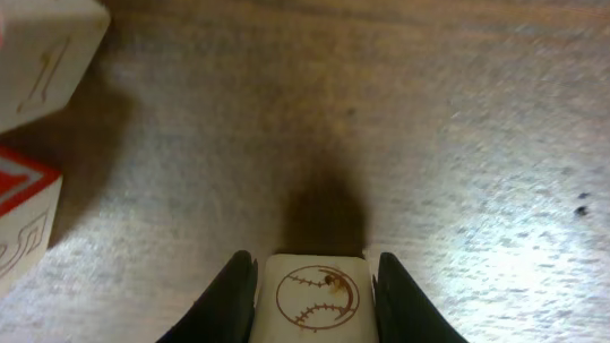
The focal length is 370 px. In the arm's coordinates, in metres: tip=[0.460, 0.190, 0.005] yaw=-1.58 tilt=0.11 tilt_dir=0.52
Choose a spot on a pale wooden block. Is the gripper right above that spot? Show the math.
Pale wooden block: pixel (6, 186)
Where the gripper would land: (313, 273)
Offset right in the image: about -0.075 m
Offset up in the image: about 0.023 m
Image right, in the arm's axes = (cos(yaw), sin(yaw)) = (cos(-1.58), sin(-1.58)) = (-0.009, -1.000)
Image up, in the arm's axes = (-sin(yaw), cos(yaw)) = (1.000, -0.009)
Move = offset right * image right + offset up * image up = -0.075 * (-0.009, -1.000) + 0.023 * (1.000, -0.009) = (0.024, 0.075) m
New position = tip + move = (0.460, 0.190) + (0.024, 0.075) = (0.484, 0.265) m
Length of the move = sqrt(0.024^2 + 0.075^2) = 0.079 m
Lined up (within 0.02 m)? 0.079 >= 0.02, so no
